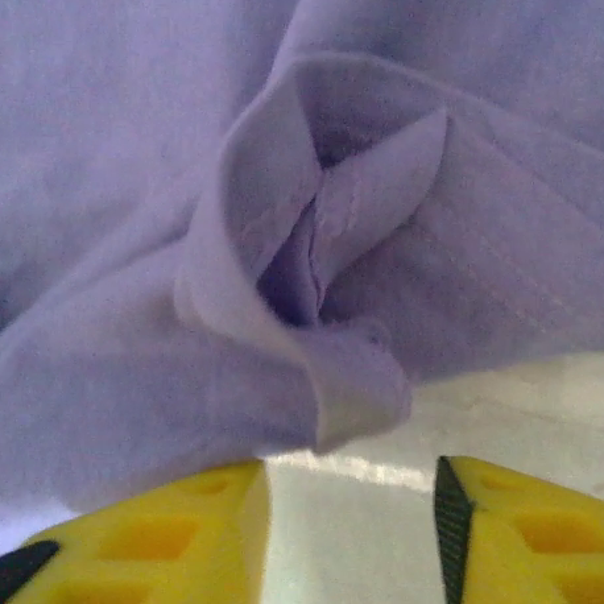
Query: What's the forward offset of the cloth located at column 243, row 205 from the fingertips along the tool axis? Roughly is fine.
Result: 0.02 meters more.
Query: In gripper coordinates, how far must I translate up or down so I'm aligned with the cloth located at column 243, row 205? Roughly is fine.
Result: Shift 0.05 meters up.
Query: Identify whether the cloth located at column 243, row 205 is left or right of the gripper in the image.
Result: I'm going with left.
